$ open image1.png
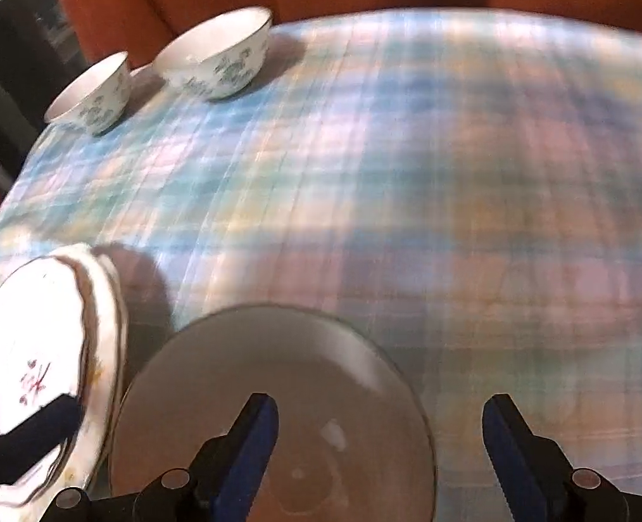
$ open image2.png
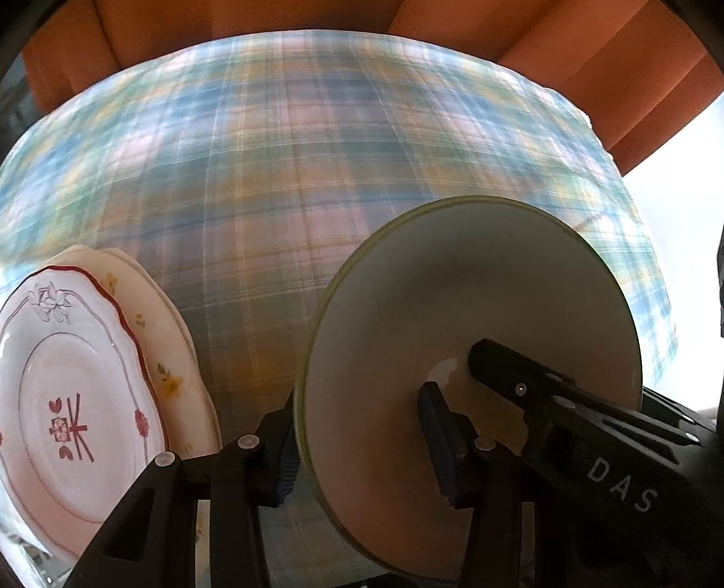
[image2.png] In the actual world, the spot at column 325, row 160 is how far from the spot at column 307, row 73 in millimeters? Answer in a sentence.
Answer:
I'd say 155 millimeters.
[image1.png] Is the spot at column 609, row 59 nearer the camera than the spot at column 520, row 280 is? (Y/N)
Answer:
N.
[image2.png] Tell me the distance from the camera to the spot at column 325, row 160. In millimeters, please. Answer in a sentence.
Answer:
The spot at column 325, row 160 sits about 205 millimeters away.
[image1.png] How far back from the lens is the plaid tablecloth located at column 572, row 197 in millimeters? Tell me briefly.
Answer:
218 millimeters.
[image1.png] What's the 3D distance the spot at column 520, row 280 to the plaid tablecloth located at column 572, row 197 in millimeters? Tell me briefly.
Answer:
Around 80 millimeters, point to point.
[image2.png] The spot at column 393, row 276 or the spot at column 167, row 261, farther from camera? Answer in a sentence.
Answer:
The spot at column 167, row 261 is farther.
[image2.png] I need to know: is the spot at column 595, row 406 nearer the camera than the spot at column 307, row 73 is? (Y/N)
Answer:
Y.
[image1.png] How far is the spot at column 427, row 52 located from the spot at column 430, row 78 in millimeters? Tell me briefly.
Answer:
Roughly 55 millimeters.
